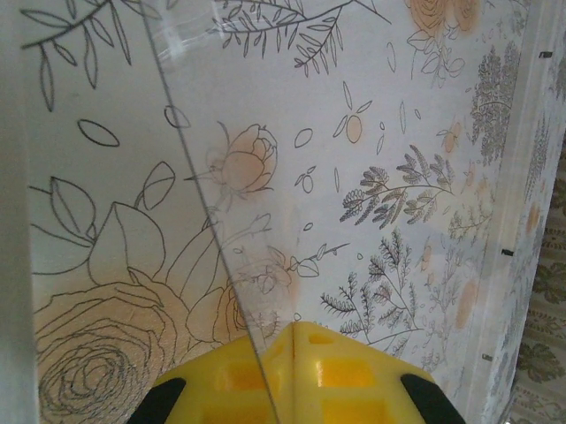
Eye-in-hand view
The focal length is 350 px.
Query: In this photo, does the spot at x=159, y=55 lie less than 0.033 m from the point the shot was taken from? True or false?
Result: false
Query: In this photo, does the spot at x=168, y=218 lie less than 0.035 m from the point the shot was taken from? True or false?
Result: false
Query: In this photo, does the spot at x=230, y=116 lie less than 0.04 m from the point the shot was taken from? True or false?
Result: false
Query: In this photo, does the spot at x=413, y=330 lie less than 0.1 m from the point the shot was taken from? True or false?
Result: false
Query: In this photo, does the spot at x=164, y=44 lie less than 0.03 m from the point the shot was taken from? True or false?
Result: false
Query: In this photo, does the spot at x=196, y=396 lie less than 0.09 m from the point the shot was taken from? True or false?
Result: true
